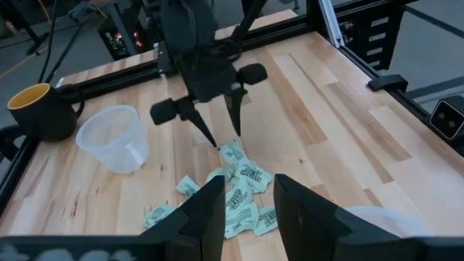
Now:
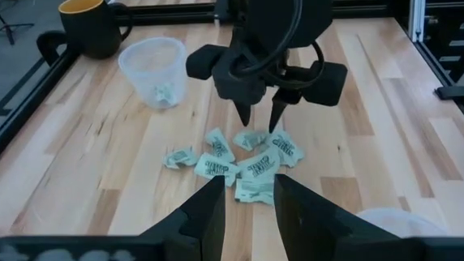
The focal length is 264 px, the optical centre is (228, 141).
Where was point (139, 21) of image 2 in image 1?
[89, 94]
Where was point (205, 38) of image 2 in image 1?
[156, 94]
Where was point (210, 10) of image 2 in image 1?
[154, 66]
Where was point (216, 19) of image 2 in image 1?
[161, 73]
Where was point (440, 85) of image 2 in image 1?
[370, 79]
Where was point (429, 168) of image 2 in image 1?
[381, 155]
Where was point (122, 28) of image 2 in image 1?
[74, 105]
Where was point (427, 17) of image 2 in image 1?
[342, 24]
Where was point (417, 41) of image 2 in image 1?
[340, 46]
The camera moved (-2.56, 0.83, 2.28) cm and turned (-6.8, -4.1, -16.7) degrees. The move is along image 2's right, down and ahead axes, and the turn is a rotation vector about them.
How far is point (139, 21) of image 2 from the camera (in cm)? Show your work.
Same point in image 1: (89, 94)
Lens distortion: small
Without the rotation = (89, 94) rotated by (6.8, 4.1, 16.7) degrees = (131, 27)
Parallax in x = 131 - 139 = -8 px, too small to triangulate
Depth ≈ 66.4 cm
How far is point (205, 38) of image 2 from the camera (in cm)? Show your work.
Same point in image 1: (156, 94)
Lens distortion: small
Without the rotation = (156, 94) rotated by (6.8, 4.1, 16.7) degrees = (195, 46)
Parallax in x = 195 - 205 = -10 px
Pixels from centre = 195 - 228 = -33 px
Depth = (focal length * move right - pixels from centre * move ahead) / parallax = (264 * (-2.56) - (-33) * 2.28) / (-10) = (-675.84 - (-75.24)) / (-10) = -600.6 / (-10) = 60.1 cm
